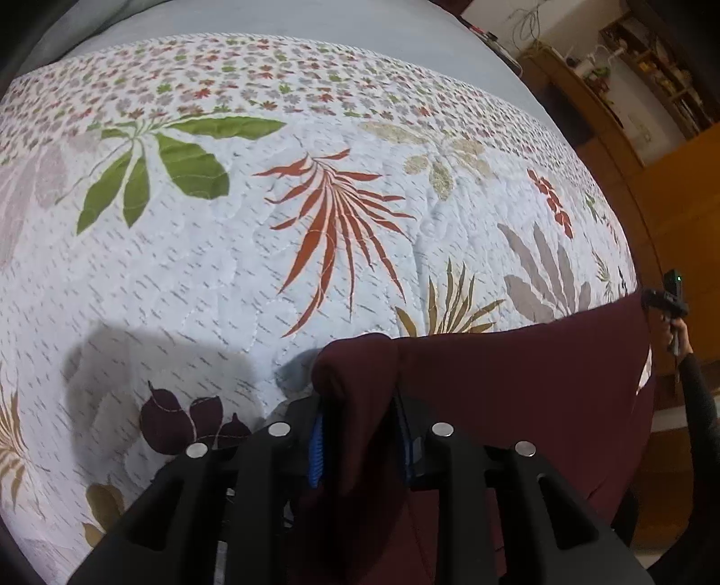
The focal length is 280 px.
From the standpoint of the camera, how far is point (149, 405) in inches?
3.24

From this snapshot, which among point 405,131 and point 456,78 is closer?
point 405,131

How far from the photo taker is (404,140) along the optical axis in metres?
0.194

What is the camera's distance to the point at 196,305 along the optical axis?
4.12 inches

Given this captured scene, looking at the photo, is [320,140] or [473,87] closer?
[320,140]

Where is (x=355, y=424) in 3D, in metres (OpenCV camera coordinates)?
(-0.001, 0.041, 0.094)

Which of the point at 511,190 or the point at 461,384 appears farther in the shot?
the point at 511,190

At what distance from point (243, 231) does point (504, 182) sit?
246 millimetres

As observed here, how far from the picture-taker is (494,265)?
0.612 feet

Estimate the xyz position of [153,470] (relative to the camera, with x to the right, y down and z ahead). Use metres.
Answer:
(-0.080, 0.063, 0.073)

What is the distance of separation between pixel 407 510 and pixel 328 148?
209 millimetres

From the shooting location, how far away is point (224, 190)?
125 mm

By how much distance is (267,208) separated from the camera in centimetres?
13.3

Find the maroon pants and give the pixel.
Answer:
(517, 383)

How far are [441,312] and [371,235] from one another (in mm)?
60

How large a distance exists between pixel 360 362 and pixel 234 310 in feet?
0.191

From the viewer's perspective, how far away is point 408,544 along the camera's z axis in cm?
9.3

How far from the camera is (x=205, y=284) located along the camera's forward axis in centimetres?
10.9
